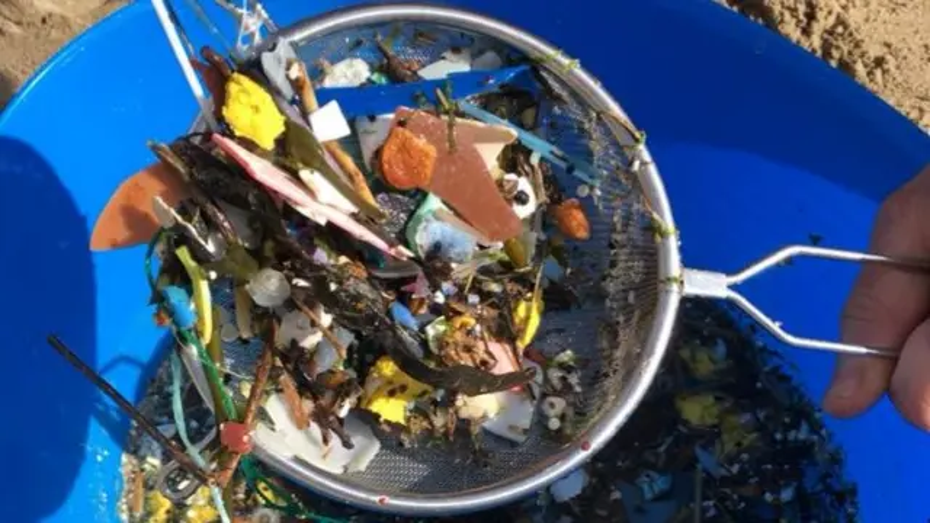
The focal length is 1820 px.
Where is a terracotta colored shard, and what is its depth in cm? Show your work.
Pixel: (465, 173)
Edge pixels: (422, 111), (509, 237)
Span in the image = sqrt((509 - 422)^2 + (237 - 111)^2) = 153 px
Actual span: about 5.8 cm
Depth = focal length * actual span / span in the image = 1820 * 5.8 / 153 = 69.0 cm
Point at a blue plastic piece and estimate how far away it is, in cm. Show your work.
Pixel: (410, 92)
Edge pixels: (321, 105), (528, 70)
Span in the image = sqrt((528 - 321)^2 + (105 - 70)^2) = 210 px
Actual span: about 8.3 cm
Depth = focal length * actual span / span in the image = 1820 * 8.3 / 210 = 71.9 cm
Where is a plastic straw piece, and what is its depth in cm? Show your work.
Pixel: (538, 146)
Edge pixels: (459, 102), (599, 182)
Span in the image = sqrt((599 - 459)^2 + (182 - 102)^2) = 161 px
Actual span: about 6.5 cm
Depth = focal length * actual span / span in the image = 1820 * 6.5 / 161 = 73.5 cm
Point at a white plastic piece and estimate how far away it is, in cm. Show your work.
Pixel: (314, 440)
Edge pixels: (259, 426), (374, 456)
Span in the image = sqrt((374 - 259)^2 + (456 - 426)^2) = 119 px
Actual span: about 4.8 cm
Depth = focal length * actual span / span in the image = 1820 * 4.8 / 119 = 73.4 cm
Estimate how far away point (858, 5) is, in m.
0.872
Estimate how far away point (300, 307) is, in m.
0.675
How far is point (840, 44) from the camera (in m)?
0.867
